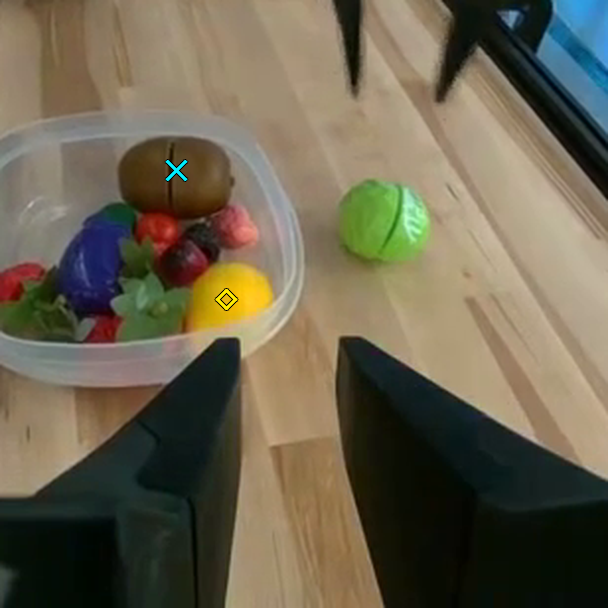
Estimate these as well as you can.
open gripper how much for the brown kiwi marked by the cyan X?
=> Something like 46 mm.
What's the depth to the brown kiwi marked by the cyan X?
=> Maybe 358 mm.
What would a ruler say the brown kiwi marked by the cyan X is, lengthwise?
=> 64 mm, roughly.
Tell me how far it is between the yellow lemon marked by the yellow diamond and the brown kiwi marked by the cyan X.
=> approx 92 mm
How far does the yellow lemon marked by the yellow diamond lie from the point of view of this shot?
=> Estimated at 302 mm.
